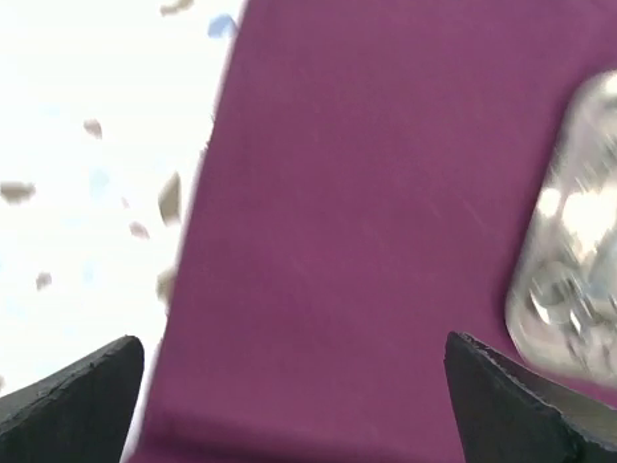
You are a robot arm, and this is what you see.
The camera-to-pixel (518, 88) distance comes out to 266 mm.
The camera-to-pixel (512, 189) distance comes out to 272 mm.
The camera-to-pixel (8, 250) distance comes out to 272 mm.
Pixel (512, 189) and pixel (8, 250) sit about 267 mm from each other.
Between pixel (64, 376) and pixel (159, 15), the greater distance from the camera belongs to pixel (159, 15).
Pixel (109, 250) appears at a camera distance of 273 mm.
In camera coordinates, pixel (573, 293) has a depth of 277 mm.
